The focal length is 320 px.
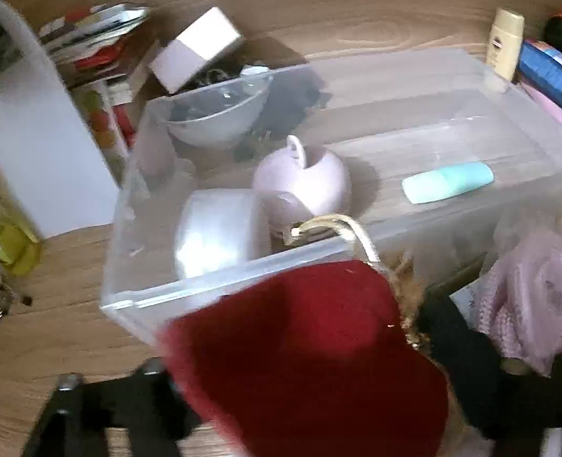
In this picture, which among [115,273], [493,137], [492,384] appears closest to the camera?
[492,384]

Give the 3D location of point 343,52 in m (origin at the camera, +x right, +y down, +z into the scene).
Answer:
(0.059, -0.181, 0.295)

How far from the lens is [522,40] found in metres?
0.247

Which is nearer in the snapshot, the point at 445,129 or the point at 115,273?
the point at 115,273

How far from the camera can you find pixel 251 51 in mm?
285

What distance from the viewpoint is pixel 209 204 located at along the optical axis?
0.143m

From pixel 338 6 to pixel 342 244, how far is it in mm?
265

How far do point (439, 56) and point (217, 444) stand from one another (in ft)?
0.991

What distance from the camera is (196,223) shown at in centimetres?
13.5

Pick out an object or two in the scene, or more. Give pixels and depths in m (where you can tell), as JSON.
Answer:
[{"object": "glass bowl", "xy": [220, 115]}, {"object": "pink round gadget", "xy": [302, 184], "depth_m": 0.178}, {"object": "red velvet pouch", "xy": [315, 384]}, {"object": "clear plastic bin", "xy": [136, 300]}, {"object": "white round case", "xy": [220, 231], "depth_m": 0.133}, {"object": "white stand", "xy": [47, 142]}]

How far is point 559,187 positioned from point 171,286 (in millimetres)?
181

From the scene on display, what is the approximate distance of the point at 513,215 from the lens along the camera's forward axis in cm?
12.3

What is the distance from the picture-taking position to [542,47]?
229mm

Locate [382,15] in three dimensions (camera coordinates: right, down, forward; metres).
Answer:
(0.094, -0.216, 0.264)

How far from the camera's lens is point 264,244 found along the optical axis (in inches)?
5.84

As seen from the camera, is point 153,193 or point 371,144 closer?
point 153,193

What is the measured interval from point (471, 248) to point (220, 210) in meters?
0.118

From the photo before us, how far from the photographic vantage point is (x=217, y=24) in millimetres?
204
